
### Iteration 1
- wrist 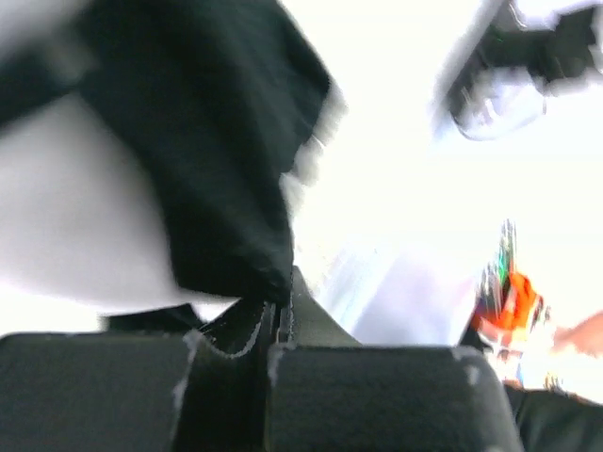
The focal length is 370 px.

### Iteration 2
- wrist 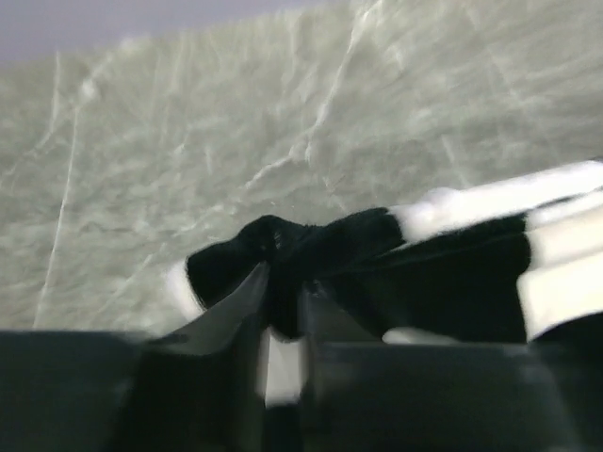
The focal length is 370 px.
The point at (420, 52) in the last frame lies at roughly 37 centimeters from the camera.
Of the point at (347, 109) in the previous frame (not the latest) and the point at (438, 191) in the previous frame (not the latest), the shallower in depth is the point at (347, 109) in the previous frame (not the latest).
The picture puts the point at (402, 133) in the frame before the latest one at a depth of 39 centimeters.
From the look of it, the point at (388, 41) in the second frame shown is 36 centimeters from the camera.
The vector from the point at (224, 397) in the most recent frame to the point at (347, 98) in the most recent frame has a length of 34 centimeters.
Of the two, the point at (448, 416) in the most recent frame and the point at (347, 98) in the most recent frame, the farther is the point at (347, 98) in the most recent frame.
